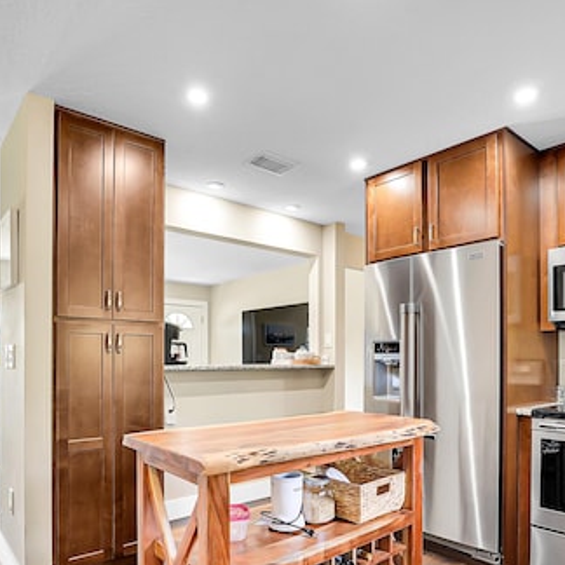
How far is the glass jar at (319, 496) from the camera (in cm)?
191.1
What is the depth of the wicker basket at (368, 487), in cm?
197.1
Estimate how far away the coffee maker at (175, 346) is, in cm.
431.2
